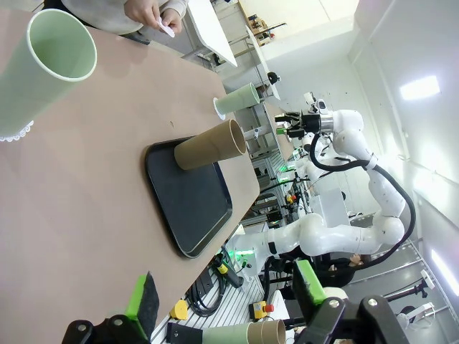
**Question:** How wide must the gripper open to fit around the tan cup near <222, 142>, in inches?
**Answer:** 2.8 inches.

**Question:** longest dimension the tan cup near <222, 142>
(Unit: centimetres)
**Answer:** 17.2 centimetres.

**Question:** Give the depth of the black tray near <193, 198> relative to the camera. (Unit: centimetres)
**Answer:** 64.1 centimetres.

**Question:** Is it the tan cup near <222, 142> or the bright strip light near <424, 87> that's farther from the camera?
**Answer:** The bright strip light.

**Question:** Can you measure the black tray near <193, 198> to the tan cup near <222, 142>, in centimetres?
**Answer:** 17.3 centimetres.

